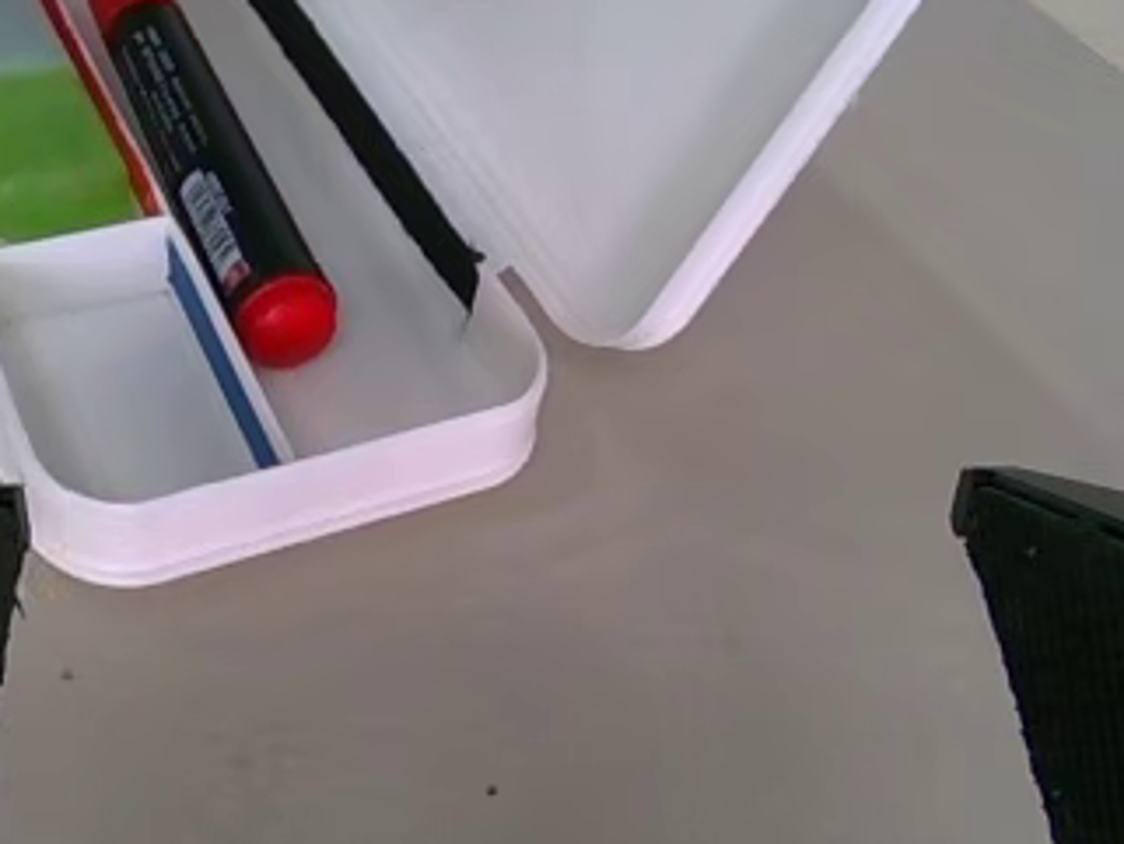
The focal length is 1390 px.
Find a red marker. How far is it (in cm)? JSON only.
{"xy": [278, 292], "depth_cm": 22.0}
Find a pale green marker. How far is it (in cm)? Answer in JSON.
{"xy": [36, 148], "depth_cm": 24.2}
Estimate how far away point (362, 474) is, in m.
0.201
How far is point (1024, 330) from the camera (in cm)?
25.6
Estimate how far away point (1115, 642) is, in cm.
8.3
